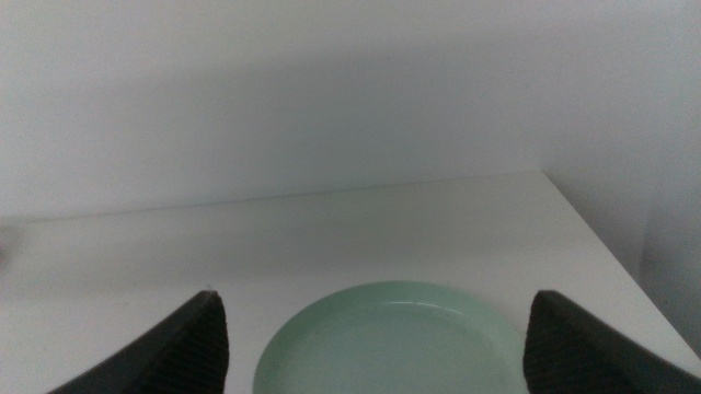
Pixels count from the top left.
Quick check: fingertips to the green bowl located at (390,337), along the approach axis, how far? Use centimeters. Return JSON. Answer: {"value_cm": 22.2}
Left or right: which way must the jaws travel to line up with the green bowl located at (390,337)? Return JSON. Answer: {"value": "right"}
